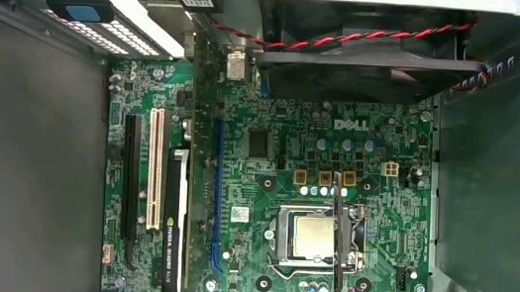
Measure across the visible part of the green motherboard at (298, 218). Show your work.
True span ≈ 24.2 cm
Edges: (105, 209), (428, 225)
Apparent span = √((428 − 105)² + (225 − 209)²) = 323 px
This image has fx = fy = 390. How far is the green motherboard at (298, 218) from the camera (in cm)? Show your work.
Depth = focal length × true span / apparent span = 390 × 24.2 / 323 = 29.2 cm
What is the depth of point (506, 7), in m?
0.145
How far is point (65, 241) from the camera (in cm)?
24.6
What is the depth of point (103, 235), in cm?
28.7
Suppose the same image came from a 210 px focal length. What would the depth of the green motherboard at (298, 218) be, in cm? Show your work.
Depth = focal length × true span / apparent span = 210 × 24.2 / 323 = 15.7 cm
